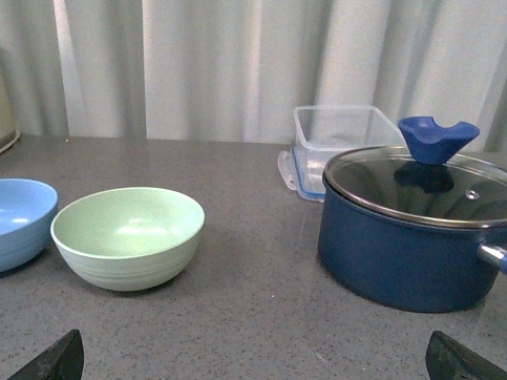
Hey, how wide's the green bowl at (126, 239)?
Just about 12.4 centimeters.
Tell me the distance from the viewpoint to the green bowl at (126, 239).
42.9 centimeters, roughly.
